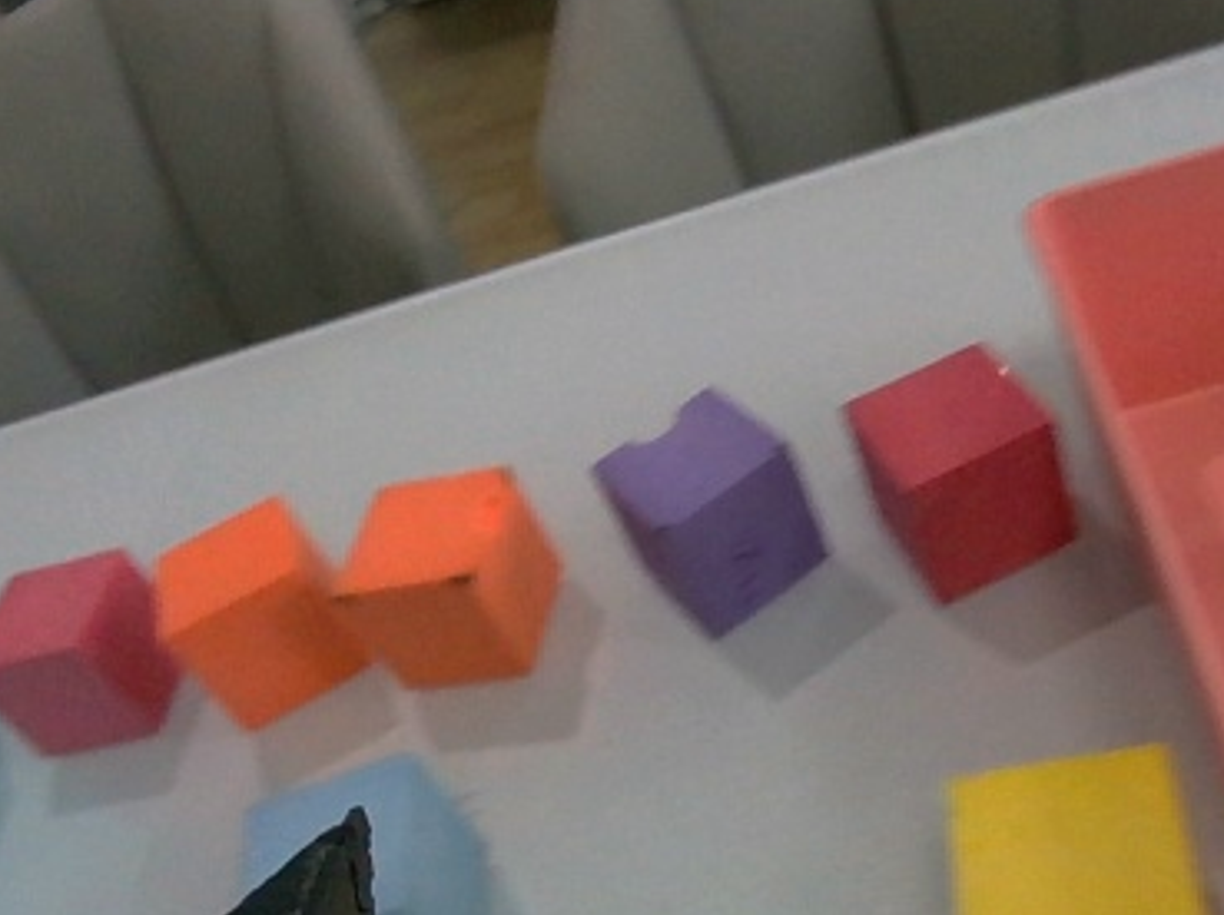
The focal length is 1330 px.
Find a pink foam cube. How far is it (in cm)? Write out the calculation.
Pixel: (68, 661)
Endpoints: (34, 572), (96, 747)
Size in the image = sqrt((96 - 34)^2 + (747 - 572)^2) = 186 px
Actual size ≈ 8.2 cm
Distance from the camera = focal length * actual size / size in the image = 1330 * 8.2 / 186 = 58.6 cm
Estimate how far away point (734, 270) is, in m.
0.717
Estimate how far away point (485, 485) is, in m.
0.532
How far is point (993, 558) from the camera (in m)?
0.491
